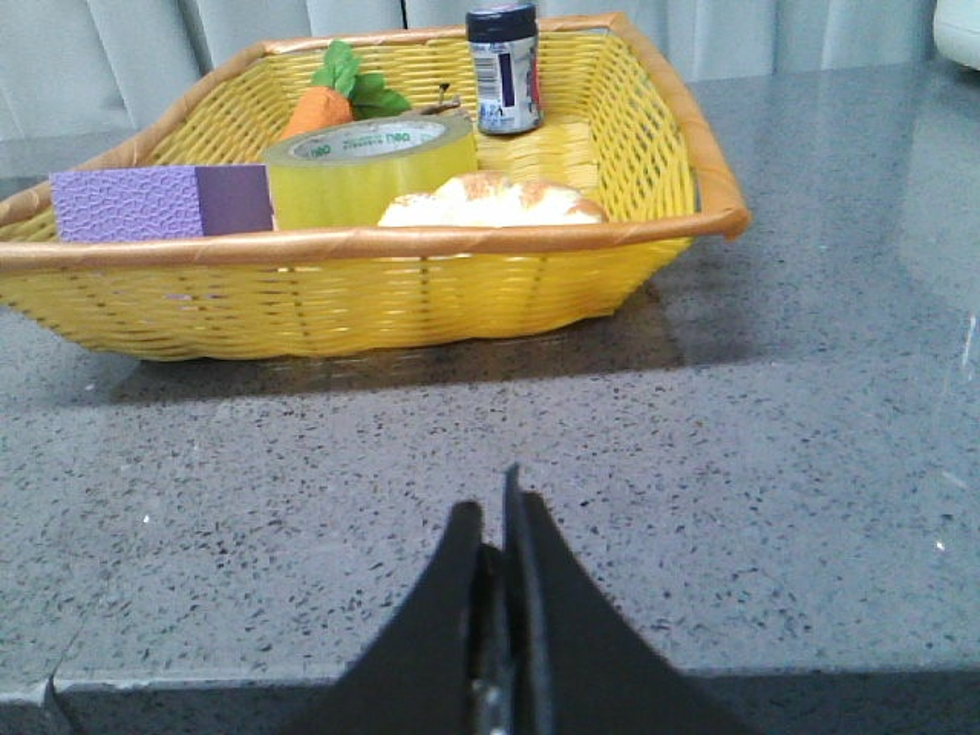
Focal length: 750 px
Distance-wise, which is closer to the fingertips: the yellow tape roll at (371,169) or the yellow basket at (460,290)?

the yellow basket

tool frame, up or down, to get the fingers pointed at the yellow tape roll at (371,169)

up

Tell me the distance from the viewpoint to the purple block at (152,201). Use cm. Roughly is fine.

29 cm

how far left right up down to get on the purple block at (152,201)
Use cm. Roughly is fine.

left 13 cm, then up 2 cm

